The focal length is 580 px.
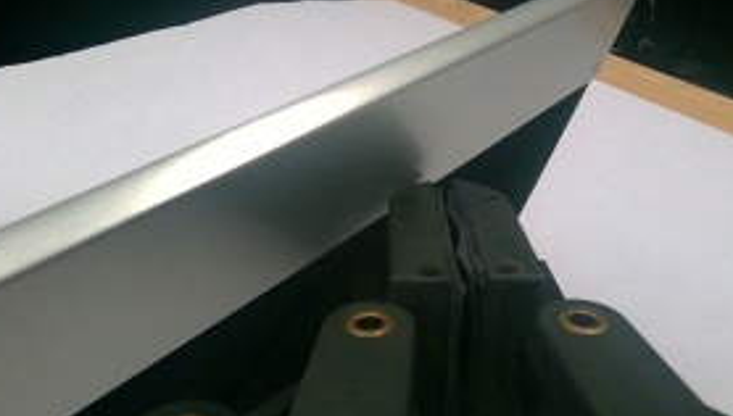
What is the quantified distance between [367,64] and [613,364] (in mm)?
394

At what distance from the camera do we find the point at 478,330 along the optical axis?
7.9 centimetres

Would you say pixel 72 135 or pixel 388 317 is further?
pixel 72 135

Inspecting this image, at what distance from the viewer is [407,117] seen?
0.308ft

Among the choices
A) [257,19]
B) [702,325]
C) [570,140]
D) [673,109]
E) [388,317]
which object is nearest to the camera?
[388,317]

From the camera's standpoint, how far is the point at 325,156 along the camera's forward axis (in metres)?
0.086

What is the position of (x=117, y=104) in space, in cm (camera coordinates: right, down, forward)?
(-16.3, -6.8, 38.1)

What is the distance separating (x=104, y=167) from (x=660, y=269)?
11.65 inches

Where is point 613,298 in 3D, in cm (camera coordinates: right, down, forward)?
(11.0, 4.0, 25.0)

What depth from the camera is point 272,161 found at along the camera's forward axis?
0.079 m

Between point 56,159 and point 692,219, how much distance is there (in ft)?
1.146

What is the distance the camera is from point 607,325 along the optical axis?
0.217 ft

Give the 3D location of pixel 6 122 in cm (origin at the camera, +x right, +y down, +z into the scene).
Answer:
(-22.2, -5.3, 36.2)

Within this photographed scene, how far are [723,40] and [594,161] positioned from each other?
166.6cm

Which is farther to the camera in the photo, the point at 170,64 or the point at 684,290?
the point at 170,64

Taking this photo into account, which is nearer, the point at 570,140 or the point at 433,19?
the point at 570,140

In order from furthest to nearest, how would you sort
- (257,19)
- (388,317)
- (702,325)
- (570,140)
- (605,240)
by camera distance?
1. (257,19)
2. (570,140)
3. (605,240)
4. (702,325)
5. (388,317)

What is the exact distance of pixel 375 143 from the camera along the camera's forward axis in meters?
0.092

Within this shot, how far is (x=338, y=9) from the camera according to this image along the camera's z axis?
514 millimetres

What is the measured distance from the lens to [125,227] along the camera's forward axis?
69mm

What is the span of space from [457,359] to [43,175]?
0.308 m

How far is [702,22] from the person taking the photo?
5.483 feet

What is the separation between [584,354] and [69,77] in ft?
1.409
